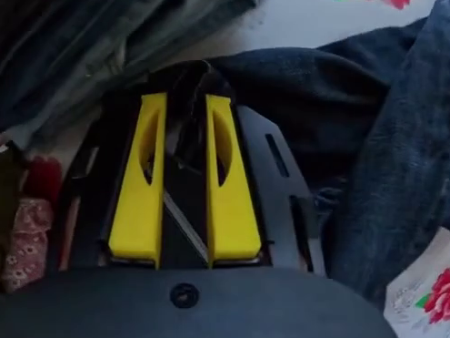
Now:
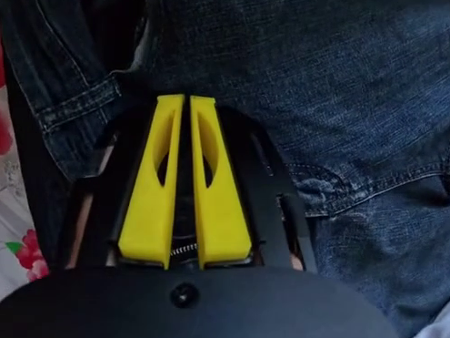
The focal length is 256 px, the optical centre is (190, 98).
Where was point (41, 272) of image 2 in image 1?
out of view
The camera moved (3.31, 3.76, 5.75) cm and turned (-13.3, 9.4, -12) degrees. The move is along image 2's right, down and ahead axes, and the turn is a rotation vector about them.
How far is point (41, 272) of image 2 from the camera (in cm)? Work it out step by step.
Same point in image 1: out of view, so can't triangulate
Depth by eye ≈ 18.6 cm
